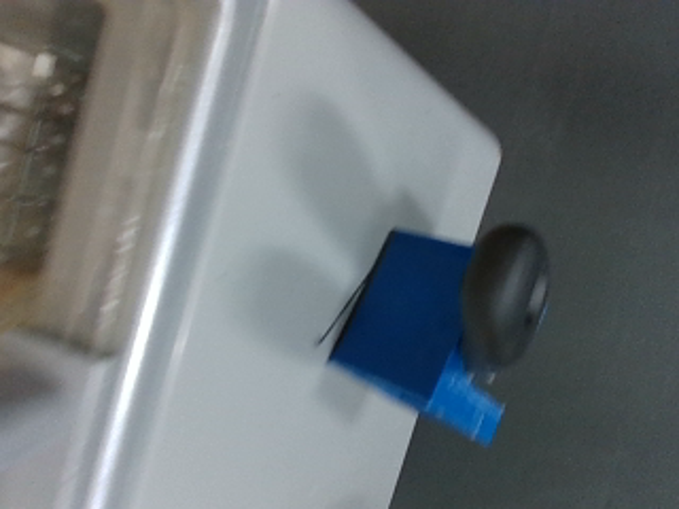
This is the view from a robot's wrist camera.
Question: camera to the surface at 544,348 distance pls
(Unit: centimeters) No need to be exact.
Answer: 42 centimeters

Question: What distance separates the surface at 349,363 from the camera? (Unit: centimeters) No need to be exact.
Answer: 20 centimeters

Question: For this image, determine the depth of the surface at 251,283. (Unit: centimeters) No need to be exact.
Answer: 16 centimeters

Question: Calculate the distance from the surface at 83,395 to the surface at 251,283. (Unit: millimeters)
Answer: 44 millimeters

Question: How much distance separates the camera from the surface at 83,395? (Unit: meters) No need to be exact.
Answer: 0.14 meters

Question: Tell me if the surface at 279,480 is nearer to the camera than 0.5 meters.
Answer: yes

